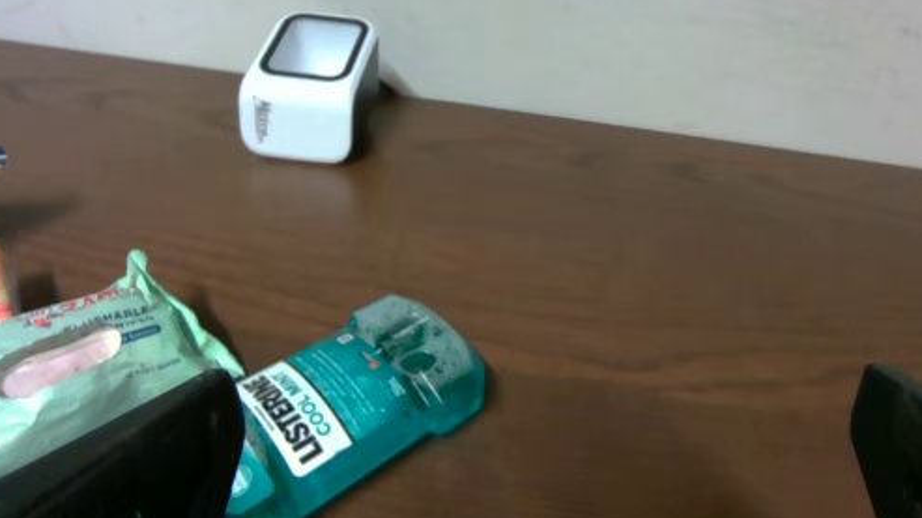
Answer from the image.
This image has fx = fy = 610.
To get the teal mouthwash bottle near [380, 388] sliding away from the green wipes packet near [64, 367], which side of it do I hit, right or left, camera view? left
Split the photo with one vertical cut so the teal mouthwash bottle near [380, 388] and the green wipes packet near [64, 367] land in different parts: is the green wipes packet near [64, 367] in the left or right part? left
